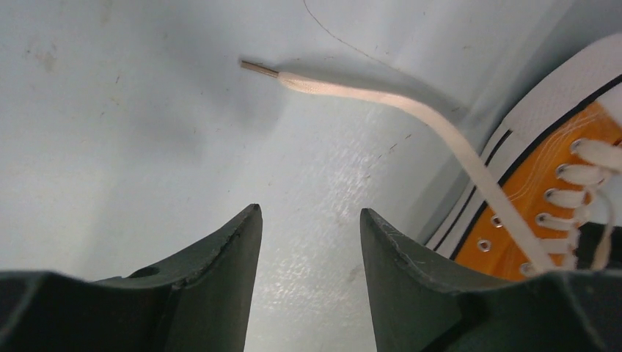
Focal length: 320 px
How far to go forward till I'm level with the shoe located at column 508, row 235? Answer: 0.021 m along the approach axis.
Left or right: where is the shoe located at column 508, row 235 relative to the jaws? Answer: I'd say right.
